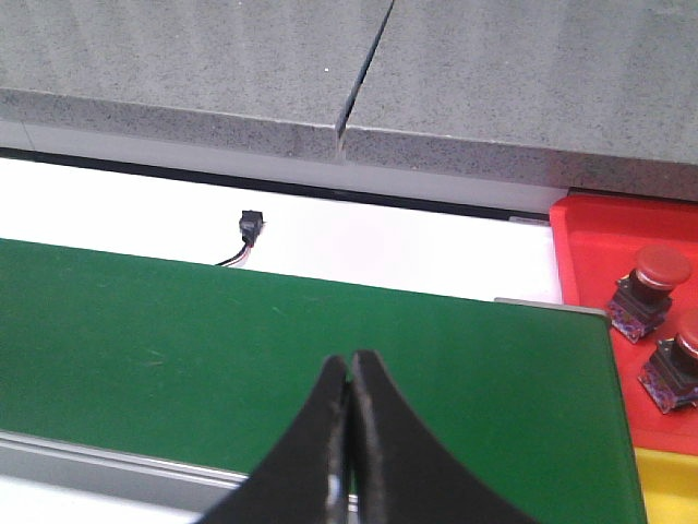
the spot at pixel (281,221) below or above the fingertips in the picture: Above.
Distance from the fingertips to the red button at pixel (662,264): 35.9 centimeters.
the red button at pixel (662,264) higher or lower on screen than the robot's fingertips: Higher.
